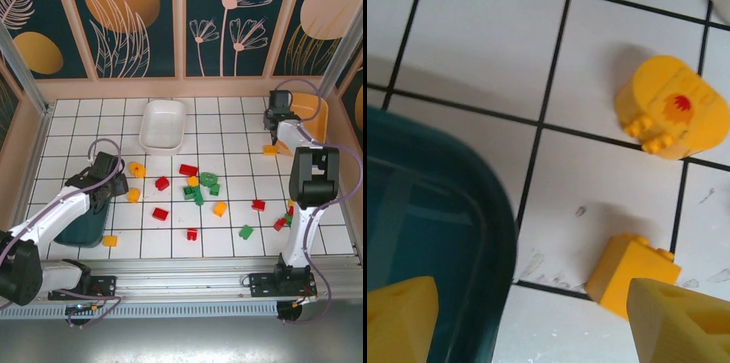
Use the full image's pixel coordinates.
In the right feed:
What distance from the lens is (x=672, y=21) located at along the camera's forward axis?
0.215 metres

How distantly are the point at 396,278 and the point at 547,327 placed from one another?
9.5 centimetres

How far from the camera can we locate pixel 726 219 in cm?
20.2

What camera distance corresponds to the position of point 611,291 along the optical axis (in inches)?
6.17

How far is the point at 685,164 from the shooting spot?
203mm

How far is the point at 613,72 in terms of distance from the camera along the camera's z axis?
205 mm

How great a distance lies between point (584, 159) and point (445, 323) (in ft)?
0.428

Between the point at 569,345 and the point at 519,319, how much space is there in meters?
0.034

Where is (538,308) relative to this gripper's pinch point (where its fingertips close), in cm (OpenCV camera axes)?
(-0.1, 4.2, 8.7)

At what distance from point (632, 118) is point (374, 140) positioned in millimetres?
149

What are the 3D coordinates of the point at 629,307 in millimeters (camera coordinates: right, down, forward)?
(25, 39, 95)

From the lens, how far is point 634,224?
0.194 metres

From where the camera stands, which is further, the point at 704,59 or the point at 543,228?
the point at 704,59

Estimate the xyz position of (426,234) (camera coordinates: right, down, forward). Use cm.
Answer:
(-7.3, 3.2, 17.4)

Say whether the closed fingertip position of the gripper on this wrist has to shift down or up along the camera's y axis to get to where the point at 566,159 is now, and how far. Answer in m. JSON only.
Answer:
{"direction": "up", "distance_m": 0.049}

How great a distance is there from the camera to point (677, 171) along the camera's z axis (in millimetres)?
202

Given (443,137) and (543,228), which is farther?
(543,228)

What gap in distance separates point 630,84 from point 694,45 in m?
0.077

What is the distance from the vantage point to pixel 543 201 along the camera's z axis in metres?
0.189

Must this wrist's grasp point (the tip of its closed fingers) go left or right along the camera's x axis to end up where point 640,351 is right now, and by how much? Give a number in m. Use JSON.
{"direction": "right", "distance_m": 0.031}

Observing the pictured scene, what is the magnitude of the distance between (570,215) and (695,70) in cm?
13.3

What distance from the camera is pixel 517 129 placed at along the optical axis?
0.192 m

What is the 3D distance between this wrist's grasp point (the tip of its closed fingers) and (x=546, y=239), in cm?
9.3

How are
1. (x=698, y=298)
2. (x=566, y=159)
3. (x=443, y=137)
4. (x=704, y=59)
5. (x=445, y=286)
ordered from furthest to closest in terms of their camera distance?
1. (x=704, y=59)
2. (x=566, y=159)
3. (x=445, y=286)
4. (x=443, y=137)
5. (x=698, y=298)

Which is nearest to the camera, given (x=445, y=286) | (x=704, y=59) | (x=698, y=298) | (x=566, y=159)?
(x=698, y=298)

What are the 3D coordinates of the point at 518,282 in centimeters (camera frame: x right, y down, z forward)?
(-1.8, 6.2, 18.1)
